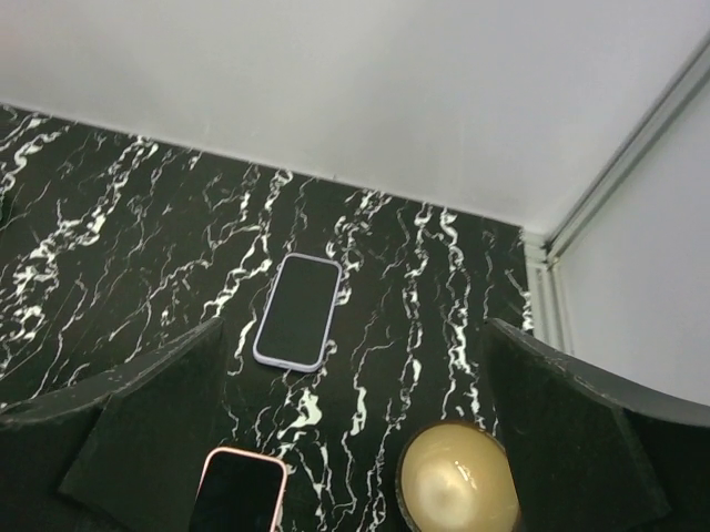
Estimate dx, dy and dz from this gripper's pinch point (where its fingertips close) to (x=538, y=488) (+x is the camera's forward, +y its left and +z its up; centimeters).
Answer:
(-4.6, -4.5, -3.3)

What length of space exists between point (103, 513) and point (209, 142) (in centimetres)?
65.2

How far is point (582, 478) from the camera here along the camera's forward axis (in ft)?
0.27

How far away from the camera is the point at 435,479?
412 mm

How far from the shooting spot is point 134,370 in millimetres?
98

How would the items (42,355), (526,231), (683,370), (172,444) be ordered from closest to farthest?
(172,444), (683,370), (42,355), (526,231)

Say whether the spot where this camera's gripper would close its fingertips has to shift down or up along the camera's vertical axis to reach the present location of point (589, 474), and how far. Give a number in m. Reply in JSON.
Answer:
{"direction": "down", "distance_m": 0.019}

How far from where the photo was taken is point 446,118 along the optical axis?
565mm

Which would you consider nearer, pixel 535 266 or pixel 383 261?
pixel 383 261

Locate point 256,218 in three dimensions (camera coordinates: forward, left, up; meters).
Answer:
(0.595, 0.140, 0.071)

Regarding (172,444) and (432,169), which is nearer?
(172,444)

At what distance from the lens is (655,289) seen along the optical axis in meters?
0.46

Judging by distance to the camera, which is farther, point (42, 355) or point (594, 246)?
point (594, 246)

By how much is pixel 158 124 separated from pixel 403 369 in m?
0.51

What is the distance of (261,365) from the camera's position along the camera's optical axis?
47.1 cm

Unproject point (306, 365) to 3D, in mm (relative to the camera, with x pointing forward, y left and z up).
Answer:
(478, 58, -104)

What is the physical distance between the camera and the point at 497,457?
0.39 meters

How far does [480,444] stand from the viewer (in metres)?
0.40

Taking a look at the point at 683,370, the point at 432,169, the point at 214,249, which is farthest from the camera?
the point at 432,169

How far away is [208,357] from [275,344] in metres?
0.37

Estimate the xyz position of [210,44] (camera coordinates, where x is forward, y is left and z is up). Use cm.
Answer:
(54.0, 18.7, 28.3)

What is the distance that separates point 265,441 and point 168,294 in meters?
0.21

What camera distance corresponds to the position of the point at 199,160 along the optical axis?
0.65 m

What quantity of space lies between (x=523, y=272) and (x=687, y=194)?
21.8 centimetres

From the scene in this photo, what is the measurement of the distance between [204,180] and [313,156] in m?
0.16

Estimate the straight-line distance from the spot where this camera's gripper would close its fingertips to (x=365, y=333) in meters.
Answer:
0.37

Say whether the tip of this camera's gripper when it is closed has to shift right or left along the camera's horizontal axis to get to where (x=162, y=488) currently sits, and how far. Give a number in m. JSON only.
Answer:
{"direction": "left", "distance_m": 0.044}
